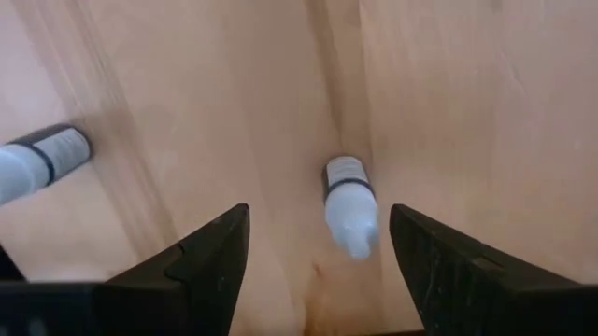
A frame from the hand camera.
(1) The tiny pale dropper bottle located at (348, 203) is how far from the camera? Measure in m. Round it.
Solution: Maybe 0.10 metres.
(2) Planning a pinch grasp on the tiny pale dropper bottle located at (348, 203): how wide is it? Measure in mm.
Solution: Approximately 17 millimetres.
